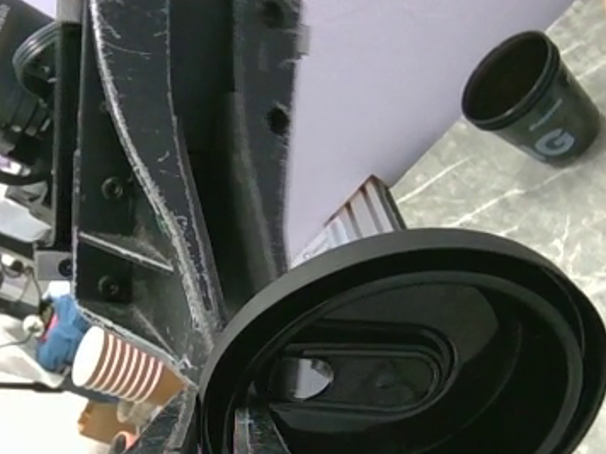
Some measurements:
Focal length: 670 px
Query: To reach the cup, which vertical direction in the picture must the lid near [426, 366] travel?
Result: up
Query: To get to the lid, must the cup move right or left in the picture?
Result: left
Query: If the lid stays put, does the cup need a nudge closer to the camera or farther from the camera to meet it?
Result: closer
